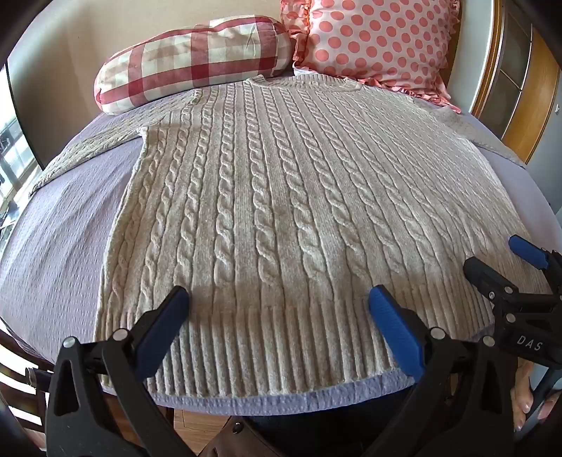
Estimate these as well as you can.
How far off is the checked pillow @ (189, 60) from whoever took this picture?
From where the picture was taken, the checked pillow @ (189, 60) is about 28.0 cm away.
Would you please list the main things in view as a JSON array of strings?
["cable-knit sweater", "checked pillow", "polka-dot pillow", "grey-lavender sheet", "black gripper fingers with blue pads", "part of a person's hand"]
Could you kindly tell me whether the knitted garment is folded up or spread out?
Spread out flat
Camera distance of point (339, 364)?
As far as I can tell, point (339, 364) is 8.9 cm from the camera.
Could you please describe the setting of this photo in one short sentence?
It looks like a bedroom, with a bed or similar cushioned surface seen from its foot.
